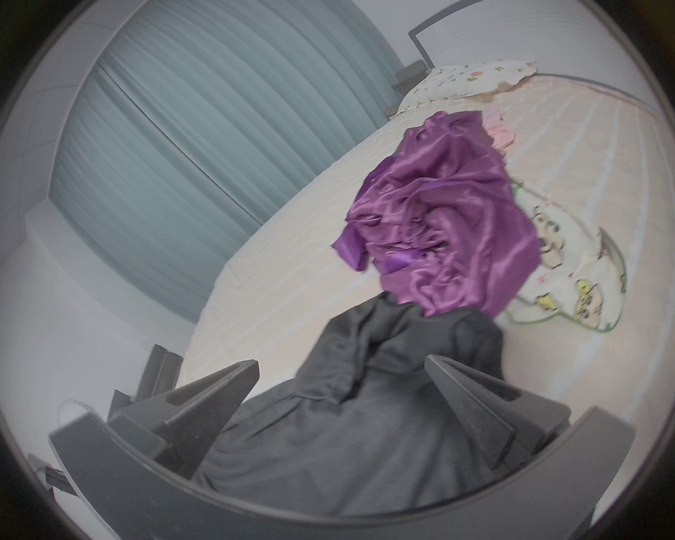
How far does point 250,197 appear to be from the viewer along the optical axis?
1276 millimetres

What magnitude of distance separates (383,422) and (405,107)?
1.300 m

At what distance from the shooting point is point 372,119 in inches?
44.68

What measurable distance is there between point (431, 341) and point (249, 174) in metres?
1.488

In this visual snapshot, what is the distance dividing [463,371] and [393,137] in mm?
819

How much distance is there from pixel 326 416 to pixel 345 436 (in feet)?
0.100

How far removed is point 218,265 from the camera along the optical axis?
5.068 ft

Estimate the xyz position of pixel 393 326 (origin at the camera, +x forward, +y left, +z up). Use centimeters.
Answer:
(15.9, -5.2, -5.1)

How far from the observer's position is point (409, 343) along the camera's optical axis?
139mm

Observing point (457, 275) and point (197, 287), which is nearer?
point (457, 275)

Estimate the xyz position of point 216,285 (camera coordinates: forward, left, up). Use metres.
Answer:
(1.024, 0.759, -0.091)

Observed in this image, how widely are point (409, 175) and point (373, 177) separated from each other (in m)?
0.106

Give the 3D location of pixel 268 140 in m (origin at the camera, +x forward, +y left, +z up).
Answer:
(1.068, 0.482, 0.919)

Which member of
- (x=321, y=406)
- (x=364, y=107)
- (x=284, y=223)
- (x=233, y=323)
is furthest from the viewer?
(x=364, y=107)

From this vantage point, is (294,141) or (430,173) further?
(294,141)

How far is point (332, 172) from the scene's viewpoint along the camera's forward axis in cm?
83.0

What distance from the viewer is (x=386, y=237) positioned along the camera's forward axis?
0.693 ft

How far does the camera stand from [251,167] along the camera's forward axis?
115.0 cm

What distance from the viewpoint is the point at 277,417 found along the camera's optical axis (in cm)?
18.6

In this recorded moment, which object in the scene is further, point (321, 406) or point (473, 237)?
point (321, 406)

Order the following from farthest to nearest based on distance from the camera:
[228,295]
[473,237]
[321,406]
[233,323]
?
[228,295]
[233,323]
[321,406]
[473,237]

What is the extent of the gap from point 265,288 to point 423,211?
421mm

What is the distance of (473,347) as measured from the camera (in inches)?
4.33
